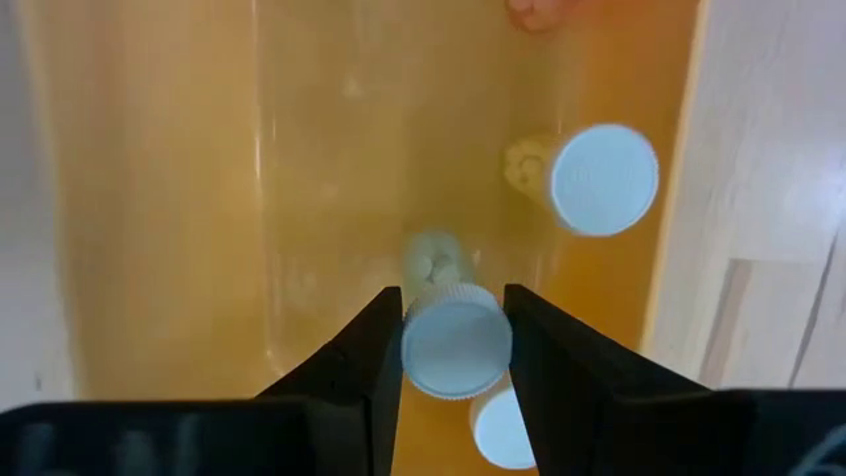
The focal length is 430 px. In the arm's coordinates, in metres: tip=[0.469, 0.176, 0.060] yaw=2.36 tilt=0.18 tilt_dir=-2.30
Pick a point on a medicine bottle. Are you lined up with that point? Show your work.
Medicine bottle: at (455, 347)
Where the gripper would land: (463, 307)
Error right in the picture ≈ -0.003 m
Error up in the picture ≈ -0.004 m
Picture right, in the arm's axes = (cos(yaw), sin(yaw)) = (cos(2.36), sin(2.36)) = (-0.710, 0.704)
Picture up, in the arm's axes = (-sin(yaw), cos(yaw)) = (-0.704, -0.710)
Move = error right × picture right + error up × picture up = -0.003 × (-0.710, 0.704) + (-0.004) × (-0.704, -0.710) = (0.005, 0.001) m
Goal = tip + move = (0.469, 0.176) + (0.005, 0.001) = (0.474, 0.177) m
Length of the move = √(0.005² + 0.001²) = 0.005 m
Lined up (within 0.02 m)? 0.005 < 0.02, so yes
